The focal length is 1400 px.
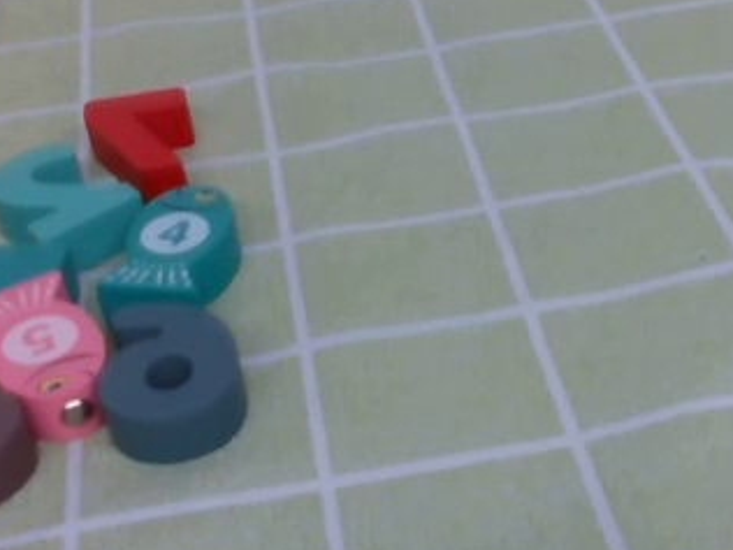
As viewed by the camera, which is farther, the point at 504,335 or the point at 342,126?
the point at 342,126

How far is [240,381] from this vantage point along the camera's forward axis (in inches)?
7.99

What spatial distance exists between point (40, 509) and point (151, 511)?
0.052 ft

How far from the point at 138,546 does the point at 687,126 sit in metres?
0.13

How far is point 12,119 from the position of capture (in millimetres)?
278

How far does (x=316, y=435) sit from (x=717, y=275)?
7.0cm

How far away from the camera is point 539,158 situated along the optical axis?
0.824ft

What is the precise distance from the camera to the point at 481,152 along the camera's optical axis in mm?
255

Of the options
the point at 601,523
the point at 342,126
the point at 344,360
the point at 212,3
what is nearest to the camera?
the point at 601,523

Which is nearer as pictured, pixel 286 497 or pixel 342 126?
pixel 286 497

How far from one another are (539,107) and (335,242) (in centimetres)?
5.3

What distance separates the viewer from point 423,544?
0.18 m

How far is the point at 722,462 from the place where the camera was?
0.624 feet

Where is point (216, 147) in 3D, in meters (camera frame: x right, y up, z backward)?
(-0.028, 0.024, -0.264)

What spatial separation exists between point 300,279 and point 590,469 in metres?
0.06

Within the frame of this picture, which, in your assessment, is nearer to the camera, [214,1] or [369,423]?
[369,423]

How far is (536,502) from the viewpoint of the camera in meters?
0.19

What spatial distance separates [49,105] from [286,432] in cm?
10.9

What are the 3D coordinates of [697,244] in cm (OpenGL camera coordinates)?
(5.4, 0.5, -22.8)

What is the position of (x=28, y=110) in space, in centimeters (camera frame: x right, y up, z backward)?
(-6.6, 3.2, -28.0)

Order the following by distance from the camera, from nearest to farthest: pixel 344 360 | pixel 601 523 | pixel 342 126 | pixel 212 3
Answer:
pixel 601 523, pixel 344 360, pixel 342 126, pixel 212 3

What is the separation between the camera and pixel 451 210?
9.50 inches

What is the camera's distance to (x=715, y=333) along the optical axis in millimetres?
211
